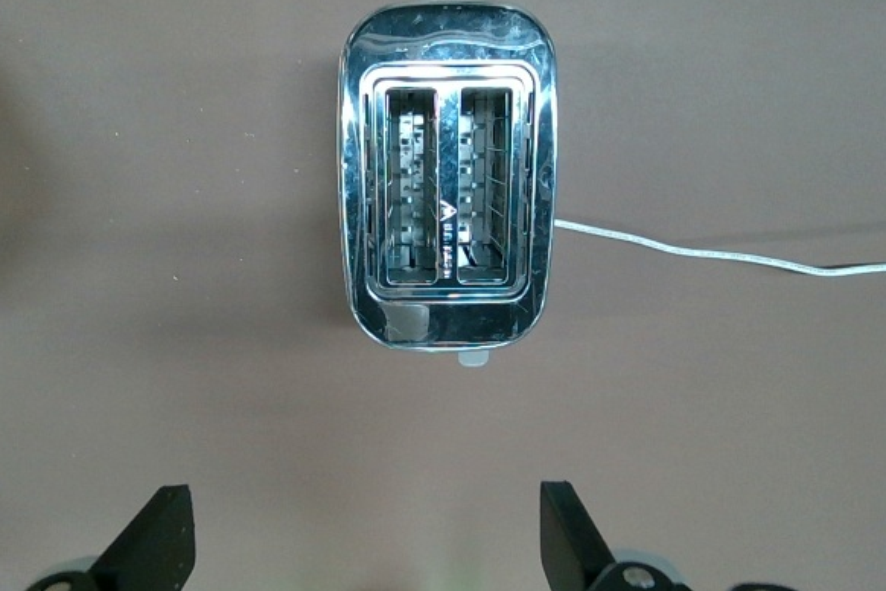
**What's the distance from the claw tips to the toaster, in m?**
0.287

